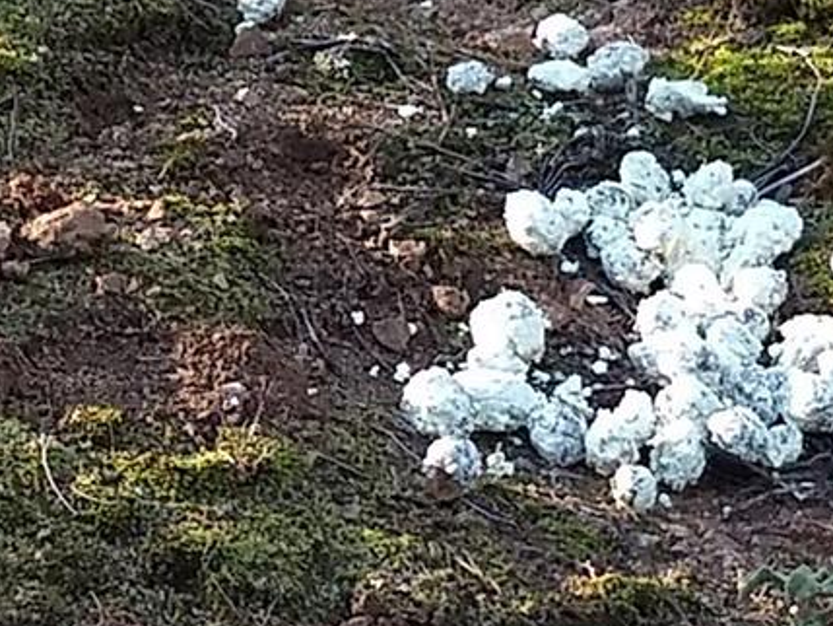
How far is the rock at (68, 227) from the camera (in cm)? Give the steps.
Edge pixels: (26, 251), (111, 220)
Actual span: about 13.0 cm
Span in pixels = sqrt((111 - 26)^2 + (251 - 220)^2) = 90 px
Focal length: about 1860 px
Depth = focal length * actual span / span in pixels = 1860 * 13.0 / 90 = 268.7 cm
